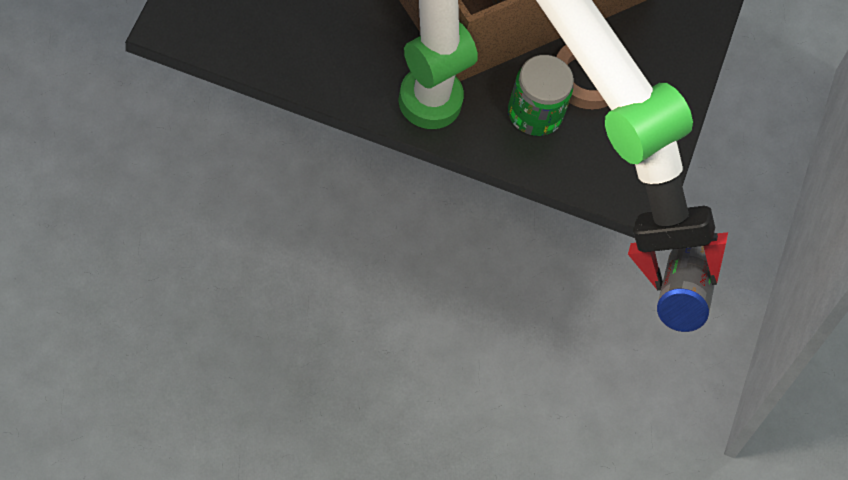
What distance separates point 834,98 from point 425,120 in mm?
1126

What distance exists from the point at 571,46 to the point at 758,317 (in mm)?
1270

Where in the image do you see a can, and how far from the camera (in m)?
[686, 290], 2.284 m

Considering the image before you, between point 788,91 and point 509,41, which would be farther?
point 788,91

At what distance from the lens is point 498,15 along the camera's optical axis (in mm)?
2665

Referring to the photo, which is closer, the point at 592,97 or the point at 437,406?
the point at 592,97

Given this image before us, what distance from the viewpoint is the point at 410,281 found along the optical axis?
130.82 inches

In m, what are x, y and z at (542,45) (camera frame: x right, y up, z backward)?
(0.185, 0.304, -2.834)

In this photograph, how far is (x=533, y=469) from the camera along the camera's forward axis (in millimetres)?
3184

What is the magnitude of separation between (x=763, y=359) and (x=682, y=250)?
0.88m

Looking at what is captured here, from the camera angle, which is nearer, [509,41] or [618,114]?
[618,114]

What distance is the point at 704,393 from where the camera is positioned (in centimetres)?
328.8

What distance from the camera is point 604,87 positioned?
2228 mm

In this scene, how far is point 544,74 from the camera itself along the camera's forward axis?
8.810 ft

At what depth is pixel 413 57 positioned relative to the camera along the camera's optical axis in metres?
2.63

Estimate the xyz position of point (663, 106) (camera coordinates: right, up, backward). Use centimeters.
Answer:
(29.1, 16.2, -220.8)

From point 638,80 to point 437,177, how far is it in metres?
1.23

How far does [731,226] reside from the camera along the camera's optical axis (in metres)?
3.45
